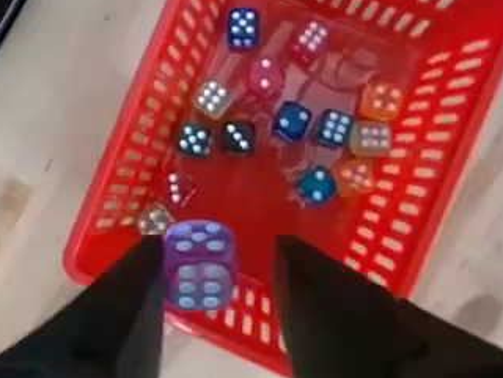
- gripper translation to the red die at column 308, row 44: right by 45 millimeters, up by 27 millimeters, forward by 123 millimeters
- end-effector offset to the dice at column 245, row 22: right by 19 millimeters, up by 36 millimeters, forward by 130 millimeters
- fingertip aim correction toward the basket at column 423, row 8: right by 85 millimeters, up by 43 millimeters
